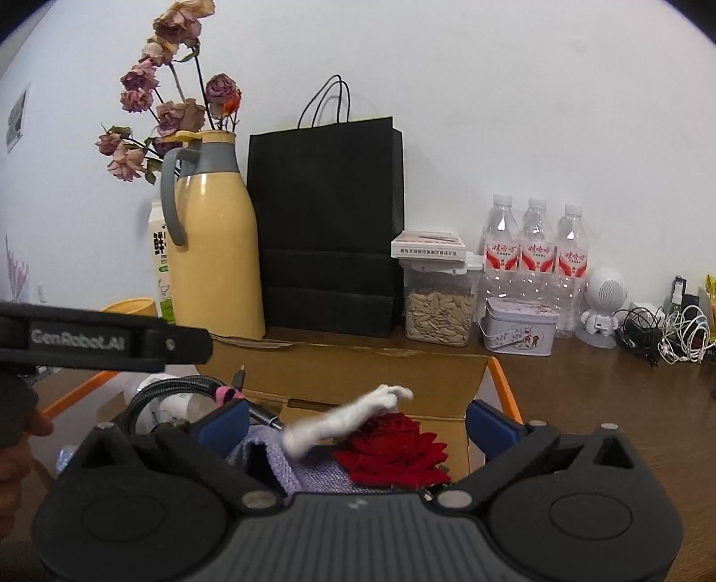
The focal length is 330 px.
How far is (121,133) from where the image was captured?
18.28 inches

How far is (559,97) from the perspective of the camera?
40.2 centimetres

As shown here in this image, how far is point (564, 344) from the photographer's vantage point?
18.53 inches

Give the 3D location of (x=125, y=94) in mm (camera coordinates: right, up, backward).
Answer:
(-430, 422, -388)

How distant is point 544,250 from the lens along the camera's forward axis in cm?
46.1

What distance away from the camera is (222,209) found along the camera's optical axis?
389 mm

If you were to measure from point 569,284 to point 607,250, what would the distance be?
0.128 m

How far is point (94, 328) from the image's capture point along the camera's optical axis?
0.265 feet

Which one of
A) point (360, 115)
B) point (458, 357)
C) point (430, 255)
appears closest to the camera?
point (458, 357)

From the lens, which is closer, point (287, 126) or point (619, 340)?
point (619, 340)

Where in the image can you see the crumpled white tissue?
[345, 417]

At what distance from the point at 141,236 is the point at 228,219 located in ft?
1.748

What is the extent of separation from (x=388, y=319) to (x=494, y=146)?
34.7 cm

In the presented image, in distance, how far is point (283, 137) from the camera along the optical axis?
464 millimetres

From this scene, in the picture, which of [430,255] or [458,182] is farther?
[458,182]

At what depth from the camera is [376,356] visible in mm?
293

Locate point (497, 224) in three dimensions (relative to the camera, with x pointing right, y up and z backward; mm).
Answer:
(222, 156, -483)

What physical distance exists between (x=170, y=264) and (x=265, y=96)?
39.9 cm
